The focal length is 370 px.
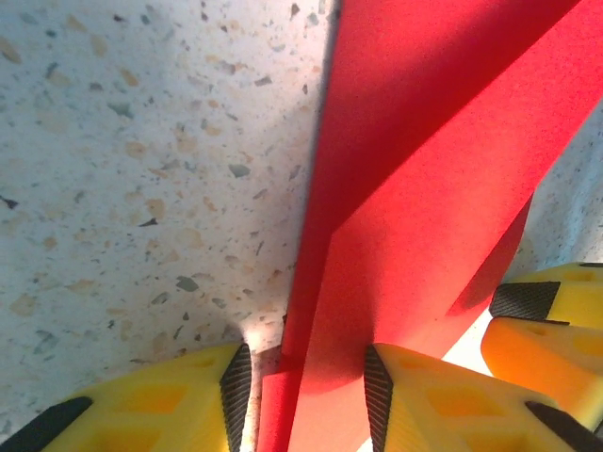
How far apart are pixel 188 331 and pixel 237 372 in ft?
0.047

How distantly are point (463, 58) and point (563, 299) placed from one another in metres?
0.109

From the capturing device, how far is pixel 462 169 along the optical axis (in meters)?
0.085

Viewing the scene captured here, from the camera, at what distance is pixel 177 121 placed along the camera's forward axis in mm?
65

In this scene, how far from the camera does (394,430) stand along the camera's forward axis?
0.066 metres

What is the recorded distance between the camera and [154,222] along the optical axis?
0.070 m

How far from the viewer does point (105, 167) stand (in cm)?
6.2

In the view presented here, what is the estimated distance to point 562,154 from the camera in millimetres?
133

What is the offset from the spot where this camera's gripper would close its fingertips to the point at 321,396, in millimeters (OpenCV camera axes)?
(5, 16, 14)

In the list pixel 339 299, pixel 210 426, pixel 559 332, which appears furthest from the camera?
pixel 559 332

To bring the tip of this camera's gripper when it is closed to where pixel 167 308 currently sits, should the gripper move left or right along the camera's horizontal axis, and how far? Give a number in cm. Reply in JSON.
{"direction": "left", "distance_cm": 3.0}

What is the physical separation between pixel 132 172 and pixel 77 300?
0.027 m

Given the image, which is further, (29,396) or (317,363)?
(317,363)

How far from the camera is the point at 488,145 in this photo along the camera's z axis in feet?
0.282

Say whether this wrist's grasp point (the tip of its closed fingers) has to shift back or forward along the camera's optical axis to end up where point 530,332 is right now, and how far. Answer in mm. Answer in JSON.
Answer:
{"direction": "forward", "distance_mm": 20}

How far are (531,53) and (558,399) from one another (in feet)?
0.296

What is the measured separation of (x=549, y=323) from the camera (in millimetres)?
115

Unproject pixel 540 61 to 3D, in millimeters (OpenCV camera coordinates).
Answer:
(53, -36, 81)

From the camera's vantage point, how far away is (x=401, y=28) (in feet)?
0.225

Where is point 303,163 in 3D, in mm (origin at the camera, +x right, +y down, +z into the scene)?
(1, -14, 81)

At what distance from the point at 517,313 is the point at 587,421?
0.057m

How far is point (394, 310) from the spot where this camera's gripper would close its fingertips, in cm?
2.6

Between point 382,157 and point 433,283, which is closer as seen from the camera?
point 382,157

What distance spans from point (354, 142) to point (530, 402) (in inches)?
2.21

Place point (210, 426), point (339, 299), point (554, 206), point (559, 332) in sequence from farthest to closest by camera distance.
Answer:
point (554, 206) → point (559, 332) → point (339, 299) → point (210, 426)

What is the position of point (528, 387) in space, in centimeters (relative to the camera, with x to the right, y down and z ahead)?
(6.8, 4.9, 10.9)
